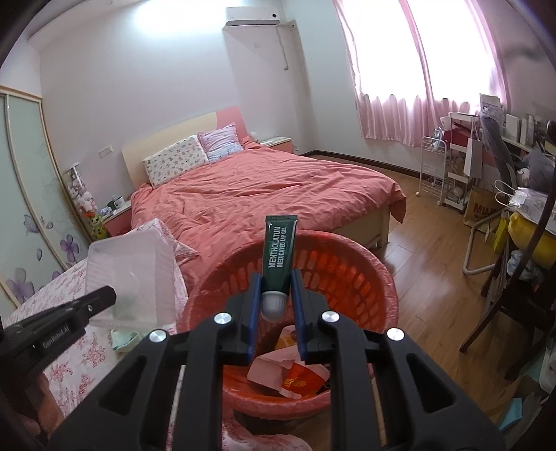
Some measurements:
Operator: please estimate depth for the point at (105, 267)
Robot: roughly 0.38 metres
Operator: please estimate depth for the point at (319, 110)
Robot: roughly 2.73 metres
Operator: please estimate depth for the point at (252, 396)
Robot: roughly 0.16 metres
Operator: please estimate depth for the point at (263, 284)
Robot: roughly 0.12 metres
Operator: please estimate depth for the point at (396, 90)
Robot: roughly 1.63 metres
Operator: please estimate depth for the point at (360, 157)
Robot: roughly 2.57 metres
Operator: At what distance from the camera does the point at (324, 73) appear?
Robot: roughly 2.29 metres
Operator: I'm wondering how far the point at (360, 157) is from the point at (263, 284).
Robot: roughly 2.85 metres
